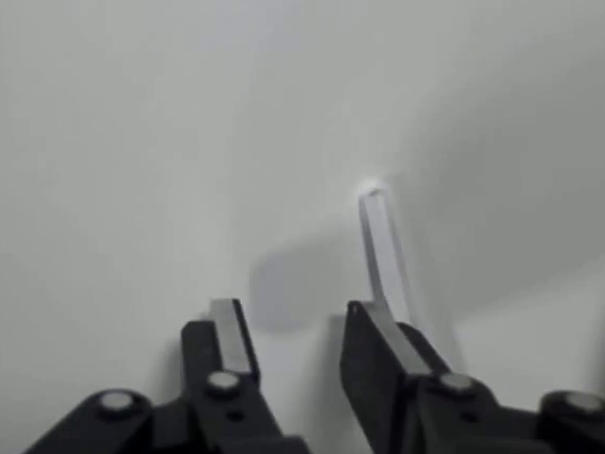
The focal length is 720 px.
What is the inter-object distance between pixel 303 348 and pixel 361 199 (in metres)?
0.041

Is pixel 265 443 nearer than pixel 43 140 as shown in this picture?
Yes

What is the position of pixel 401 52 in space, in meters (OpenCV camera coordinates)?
(0.020, -0.036, 0.159)

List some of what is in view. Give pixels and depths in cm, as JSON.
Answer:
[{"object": "thin white handle", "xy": [382, 246], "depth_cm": 17.3}]

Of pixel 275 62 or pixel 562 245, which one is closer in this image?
pixel 275 62

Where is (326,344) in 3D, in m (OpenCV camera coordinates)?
(0.006, 0.029, 0.182)

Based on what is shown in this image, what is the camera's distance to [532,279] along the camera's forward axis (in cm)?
18.5

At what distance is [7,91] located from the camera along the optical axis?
0.146 m

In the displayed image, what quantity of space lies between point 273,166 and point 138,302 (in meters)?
0.046

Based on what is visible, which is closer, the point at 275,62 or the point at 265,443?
the point at 265,443

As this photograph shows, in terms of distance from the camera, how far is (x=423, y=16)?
15.7cm

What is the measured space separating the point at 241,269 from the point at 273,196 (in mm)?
19

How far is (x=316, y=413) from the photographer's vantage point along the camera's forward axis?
0.622 feet

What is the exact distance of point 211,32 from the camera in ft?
0.493

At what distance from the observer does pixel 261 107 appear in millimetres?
158

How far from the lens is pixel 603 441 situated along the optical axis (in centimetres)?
11.8

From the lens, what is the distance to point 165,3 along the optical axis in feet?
0.481

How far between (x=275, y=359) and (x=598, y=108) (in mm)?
90
